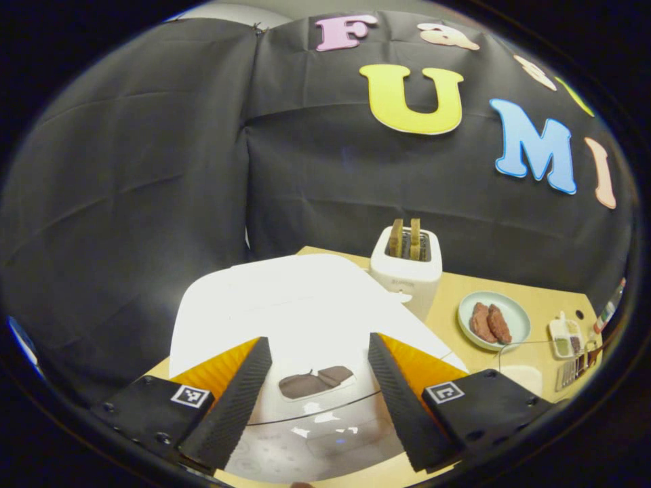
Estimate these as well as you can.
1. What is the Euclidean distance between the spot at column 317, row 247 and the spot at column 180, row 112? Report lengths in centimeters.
83.0 cm
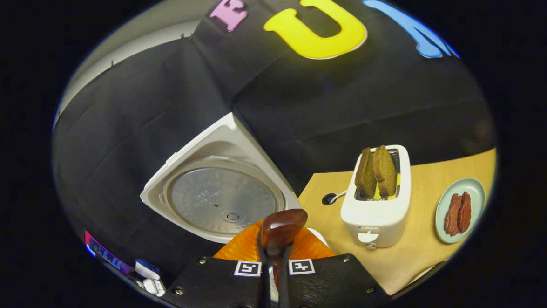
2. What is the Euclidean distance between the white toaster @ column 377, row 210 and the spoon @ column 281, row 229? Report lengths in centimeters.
17.7 cm
